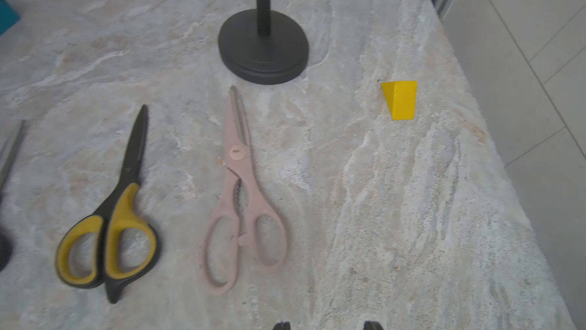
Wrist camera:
Check whether the heaped scissors at 112,218 sits less than 10 cm away from the jaw tips. Return a boolean.
False
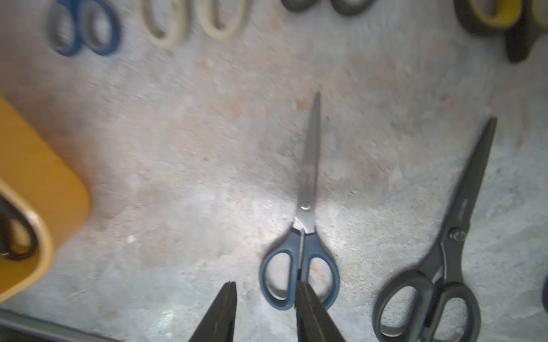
Check whether the heaped scissors at 301,254 sits less than 13 cm away from the jaw tips. Return a boolean.
True
